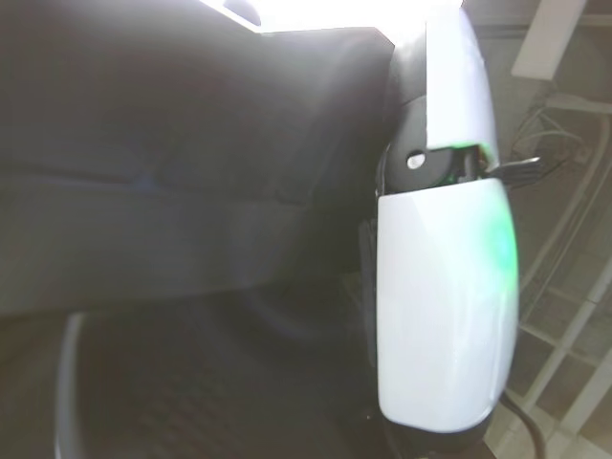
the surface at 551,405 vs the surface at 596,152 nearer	The surface at 596,152
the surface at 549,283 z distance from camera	1.97 m
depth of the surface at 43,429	0.40 m
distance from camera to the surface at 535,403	2.10 m
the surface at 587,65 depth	1.52 m
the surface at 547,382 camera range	2.03 m
